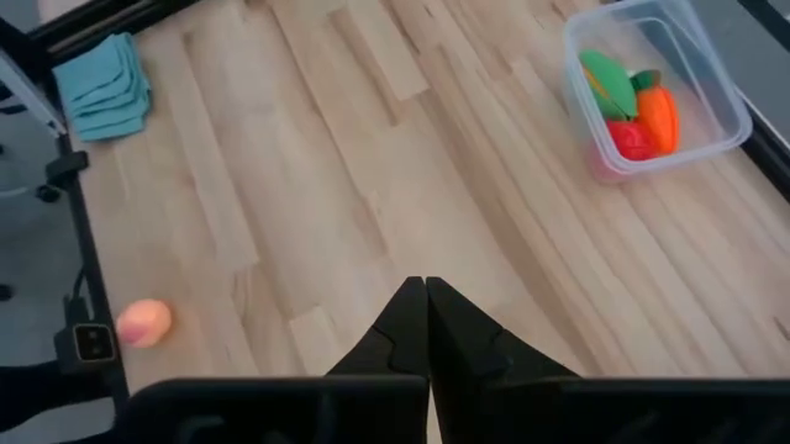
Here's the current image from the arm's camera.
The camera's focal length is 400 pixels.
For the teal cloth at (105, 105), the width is 4.7 inches.
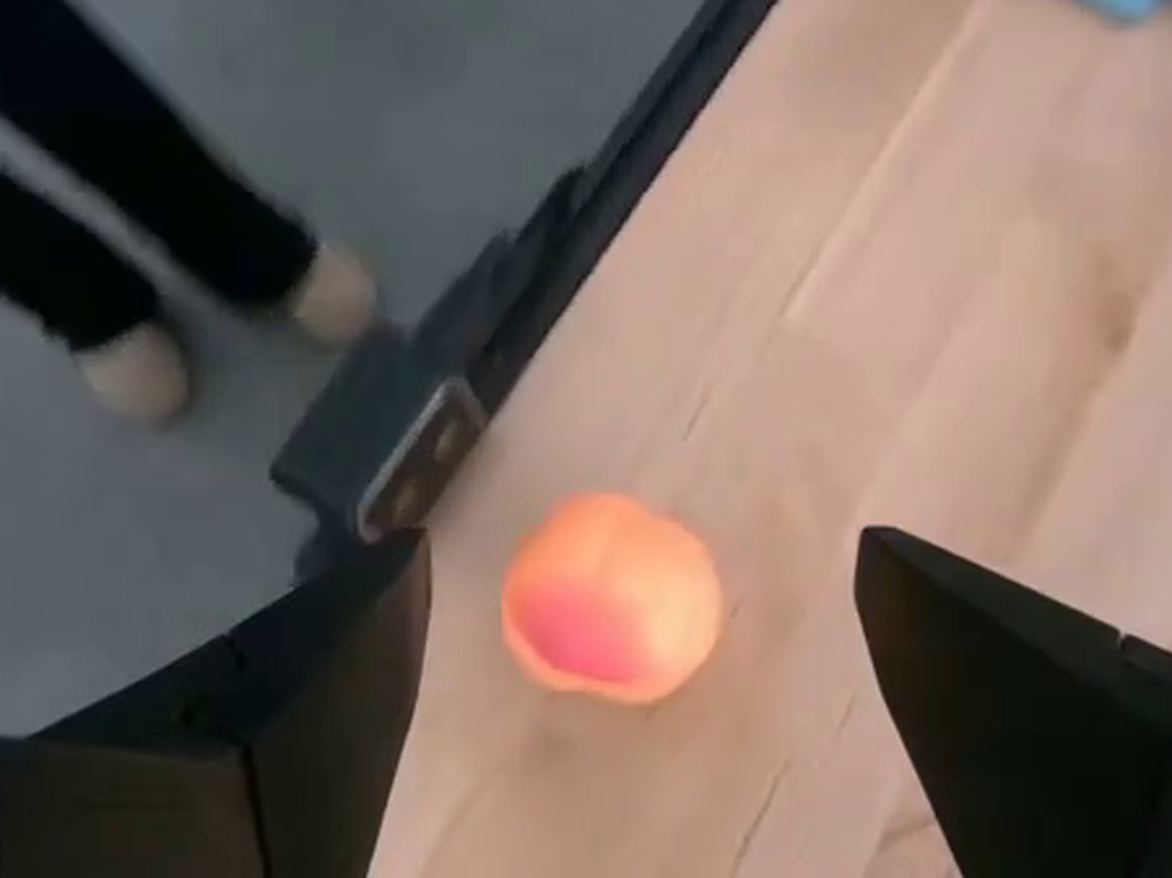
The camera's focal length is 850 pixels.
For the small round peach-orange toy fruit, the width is 2.1 inches.
